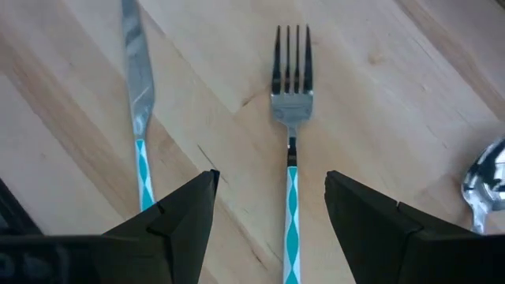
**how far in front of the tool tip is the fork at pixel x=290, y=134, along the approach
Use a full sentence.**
Moving straight along its axis, the tool tip reaches the level of the fork at pixel x=290, y=134 after 7.4 cm.

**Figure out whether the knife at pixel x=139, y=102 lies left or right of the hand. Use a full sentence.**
Relative to the end effector, the knife at pixel x=139, y=102 falls on the left.

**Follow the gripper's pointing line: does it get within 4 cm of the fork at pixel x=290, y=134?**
yes

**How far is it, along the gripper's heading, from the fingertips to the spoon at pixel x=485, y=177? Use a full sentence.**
The approach-axis offset between the TCP and the spoon at pixel x=485, y=177 is 4.3 cm.

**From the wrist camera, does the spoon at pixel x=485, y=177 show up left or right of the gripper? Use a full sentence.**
The lateral correction needed for the spoon at pixel x=485, y=177 is to the right.

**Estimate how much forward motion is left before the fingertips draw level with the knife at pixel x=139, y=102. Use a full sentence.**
The fingertips would come level with the knife at pixel x=139, y=102 after a forward move of 9.5 cm.

